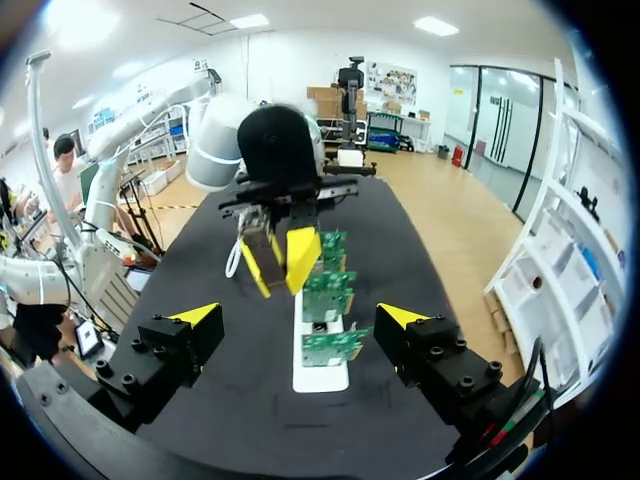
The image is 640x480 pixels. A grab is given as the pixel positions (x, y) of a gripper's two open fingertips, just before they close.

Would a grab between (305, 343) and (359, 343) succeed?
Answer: No

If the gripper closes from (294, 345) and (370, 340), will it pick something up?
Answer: Yes

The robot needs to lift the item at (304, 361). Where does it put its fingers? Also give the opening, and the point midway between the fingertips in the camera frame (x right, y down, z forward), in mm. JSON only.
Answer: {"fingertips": [[293, 344], [370, 341]], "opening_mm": 83, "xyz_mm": [27, 116, 201]}

